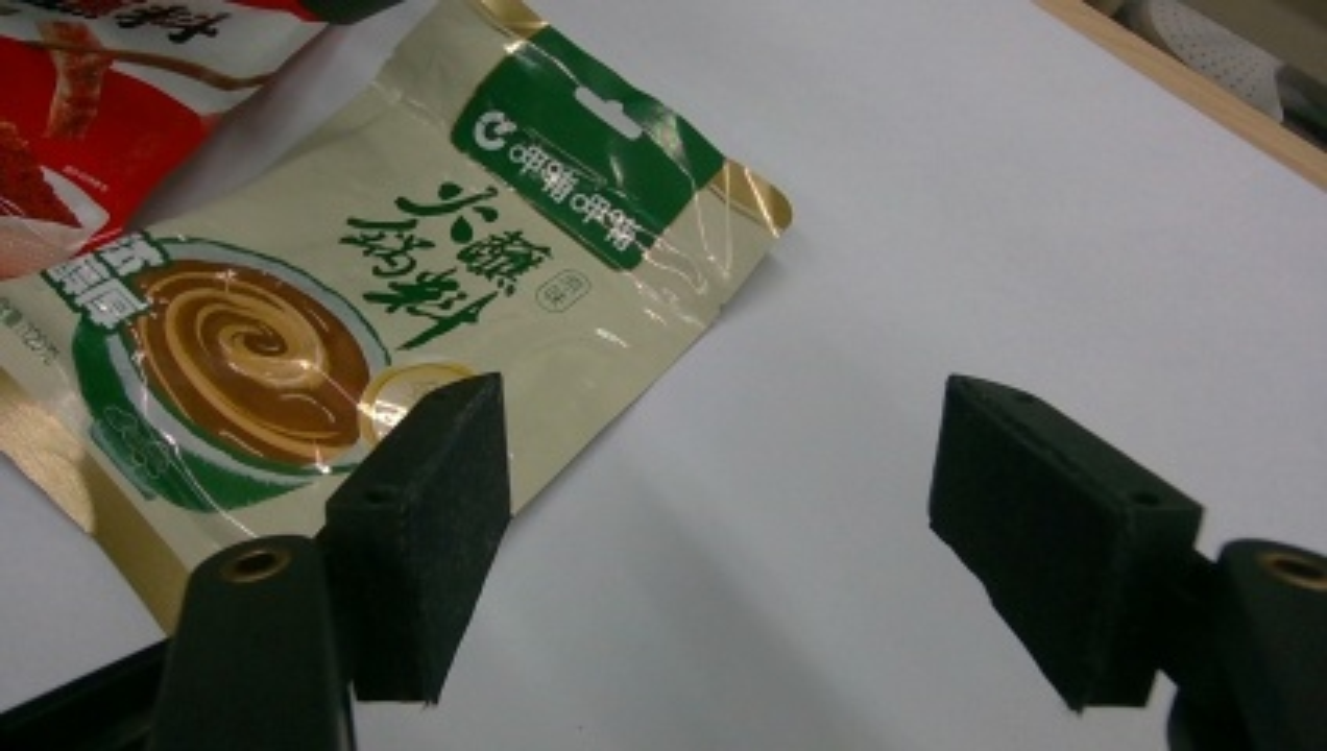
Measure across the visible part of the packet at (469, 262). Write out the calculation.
Real span ≈ 17.3 cm
Endpoints: (77, 514), (688, 122)
Span in pixels = √((688 - 77)² + (514 - 122)²) = 726 px
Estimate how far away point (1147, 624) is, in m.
0.07
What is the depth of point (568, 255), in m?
0.19
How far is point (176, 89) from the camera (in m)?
0.19
